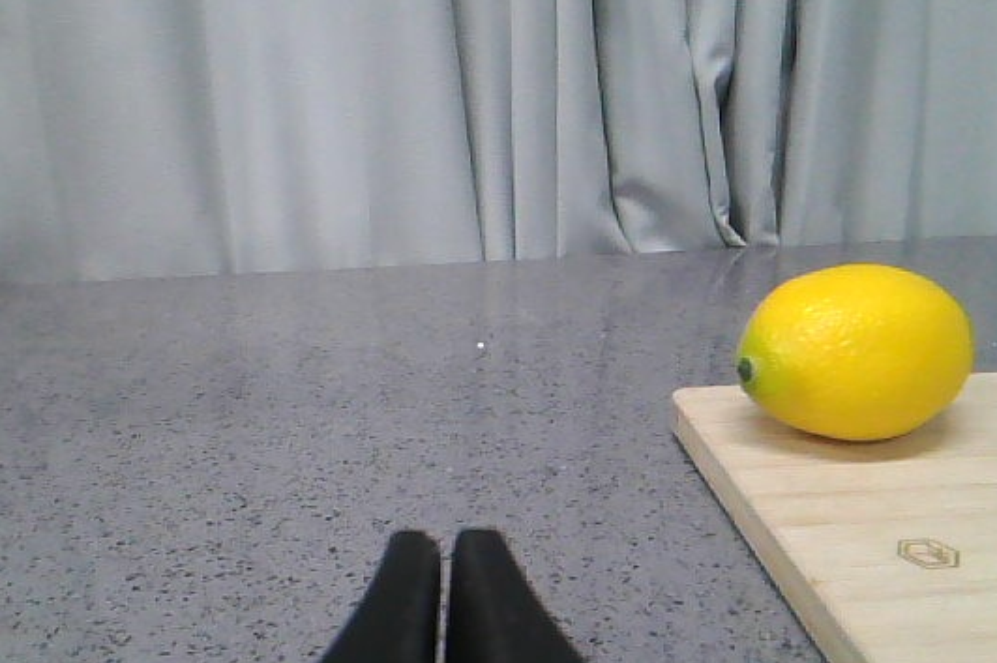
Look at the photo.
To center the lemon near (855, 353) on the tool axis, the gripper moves 6 in right and 2 in down.
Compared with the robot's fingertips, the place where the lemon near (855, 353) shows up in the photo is higher.
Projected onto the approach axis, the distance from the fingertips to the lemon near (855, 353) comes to 8 in.
